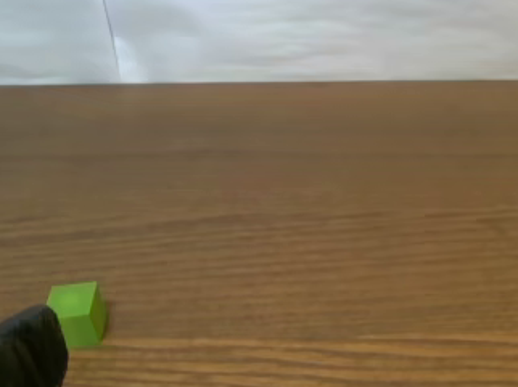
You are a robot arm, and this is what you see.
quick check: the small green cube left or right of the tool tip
left
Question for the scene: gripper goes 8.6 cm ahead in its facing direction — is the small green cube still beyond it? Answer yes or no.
Yes
